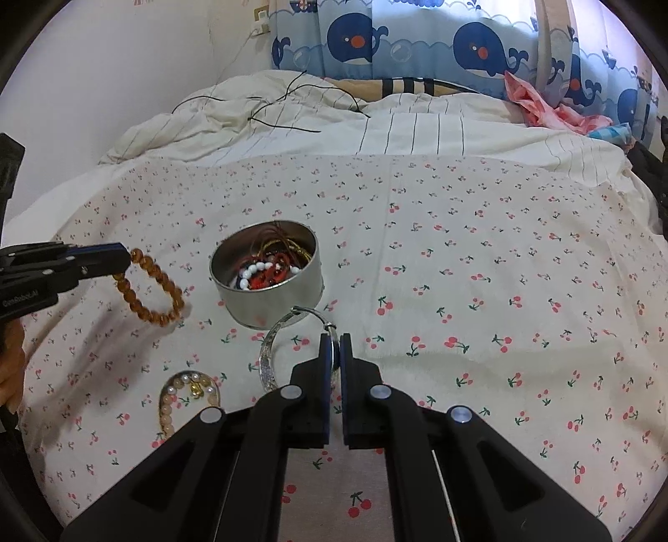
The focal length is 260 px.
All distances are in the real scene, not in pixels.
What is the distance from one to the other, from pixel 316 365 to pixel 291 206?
0.934ft

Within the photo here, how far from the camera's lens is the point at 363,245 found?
0.865 feet

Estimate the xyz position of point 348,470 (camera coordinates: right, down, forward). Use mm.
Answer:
(8, 114, 123)

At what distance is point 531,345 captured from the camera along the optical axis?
0.144 m

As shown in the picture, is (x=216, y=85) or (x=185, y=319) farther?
(x=216, y=85)

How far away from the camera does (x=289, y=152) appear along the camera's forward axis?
49.1 cm

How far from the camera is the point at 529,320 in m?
0.157

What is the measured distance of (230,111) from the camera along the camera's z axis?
2.061ft

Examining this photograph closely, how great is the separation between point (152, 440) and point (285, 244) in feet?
0.738

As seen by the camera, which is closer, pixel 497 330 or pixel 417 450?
pixel 417 450

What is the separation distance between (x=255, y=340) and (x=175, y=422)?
99mm

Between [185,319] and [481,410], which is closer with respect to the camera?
[481,410]

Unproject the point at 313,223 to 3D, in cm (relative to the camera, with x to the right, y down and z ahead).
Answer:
(-2.7, -6.9, 30.9)

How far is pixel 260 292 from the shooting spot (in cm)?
18.2

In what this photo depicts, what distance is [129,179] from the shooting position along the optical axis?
395mm

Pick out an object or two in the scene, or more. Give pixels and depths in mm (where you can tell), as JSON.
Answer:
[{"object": "pale pearl bracelet", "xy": [188, 395]}, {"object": "thin silver bangle", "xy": [266, 354]}, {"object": "rumpled striped duvet", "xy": [313, 125], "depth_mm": 597}, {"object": "cherry-print sheet", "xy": [459, 292], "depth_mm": 197}, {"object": "black cable", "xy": [285, 96]}, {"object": "tin", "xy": [267, 304], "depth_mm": 192}]

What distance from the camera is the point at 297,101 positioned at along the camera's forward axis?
68.8 centimetres

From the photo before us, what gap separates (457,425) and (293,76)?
1.075 metres
